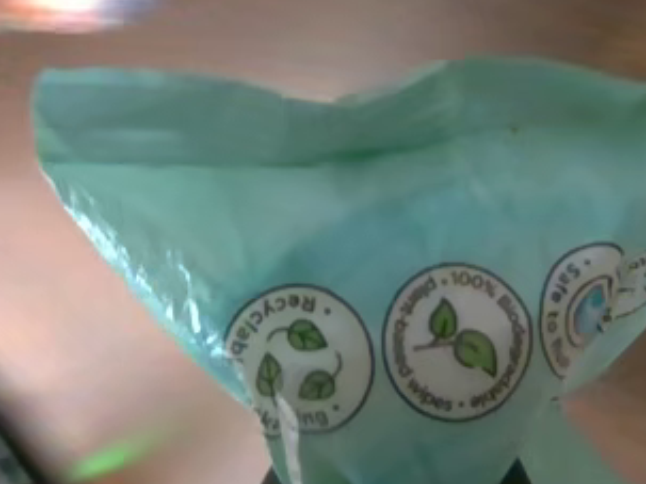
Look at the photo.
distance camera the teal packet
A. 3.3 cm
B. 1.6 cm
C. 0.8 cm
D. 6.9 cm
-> D. 6.9 cm
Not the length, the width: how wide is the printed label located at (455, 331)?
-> 1.4 cm
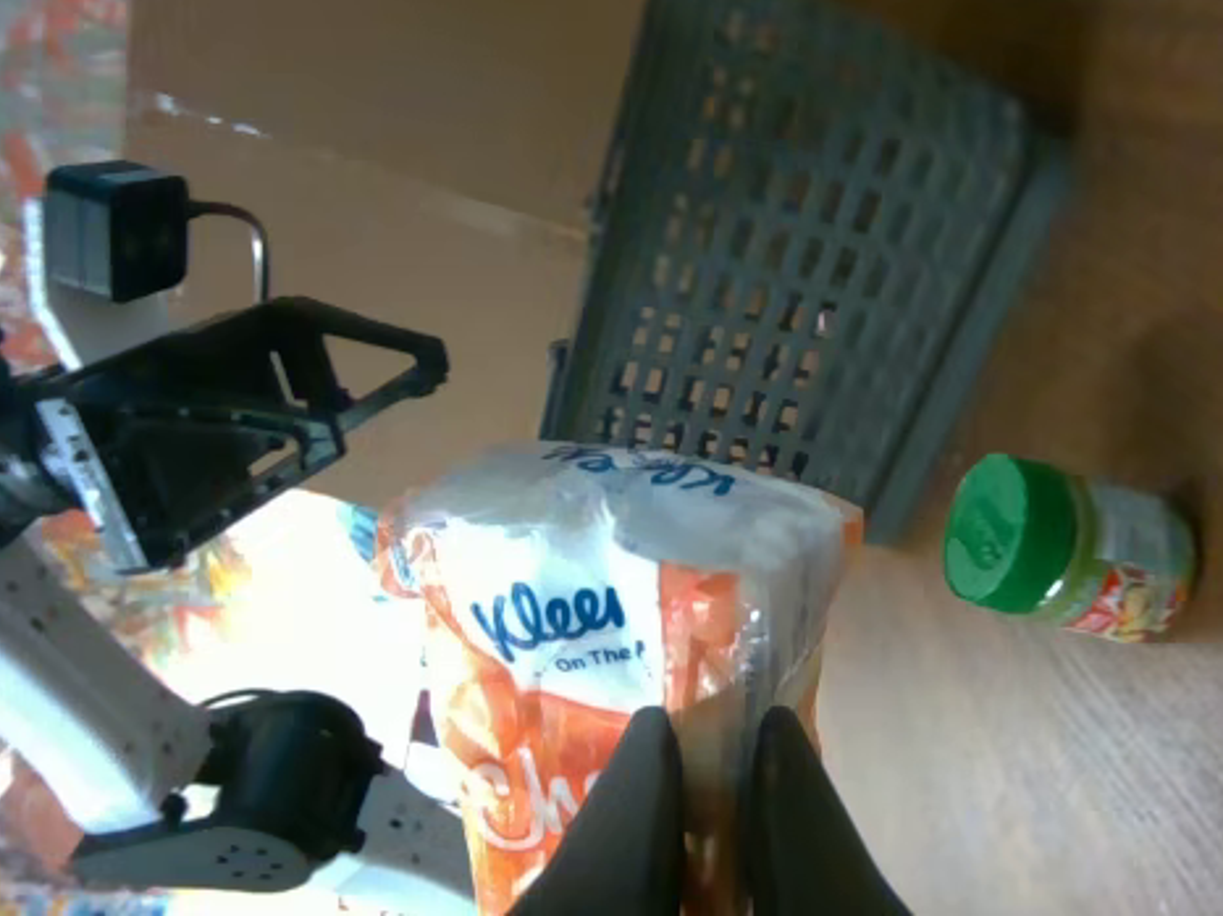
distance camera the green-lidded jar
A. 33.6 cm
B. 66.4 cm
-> A. 33.6 cm
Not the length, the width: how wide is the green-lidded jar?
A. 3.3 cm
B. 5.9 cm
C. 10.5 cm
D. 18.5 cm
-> B. 5.9 cm
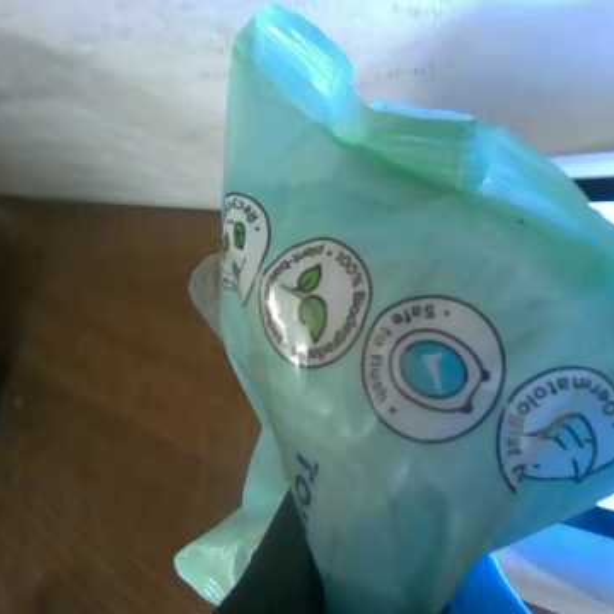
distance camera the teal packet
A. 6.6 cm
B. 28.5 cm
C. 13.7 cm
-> A. 6.6 cm
